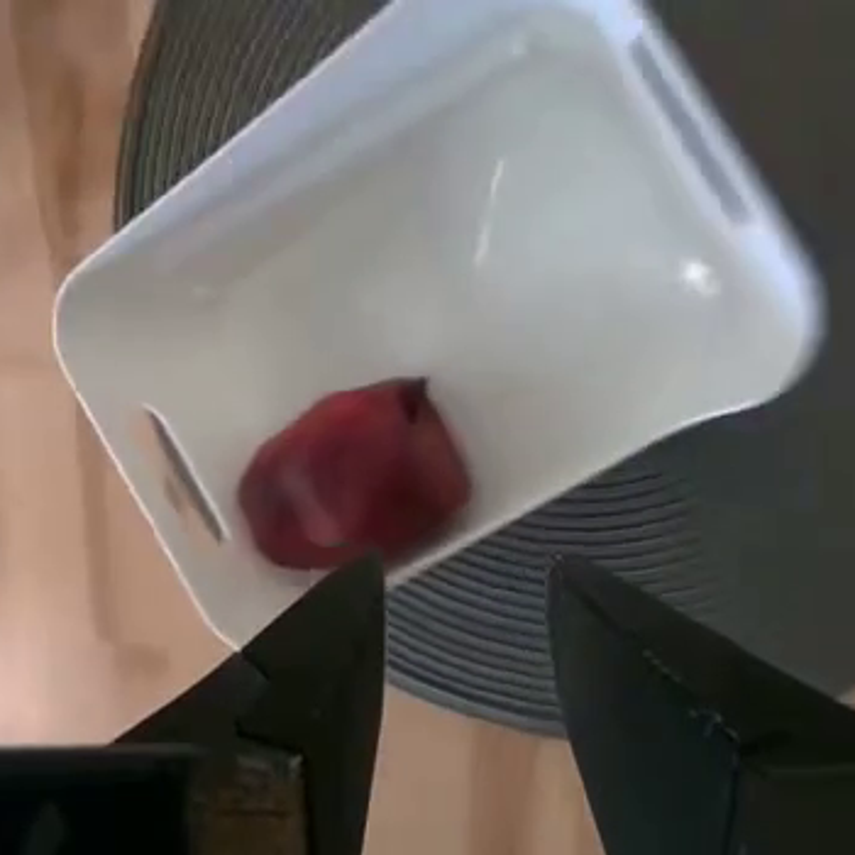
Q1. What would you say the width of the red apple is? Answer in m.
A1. About 0.076 m

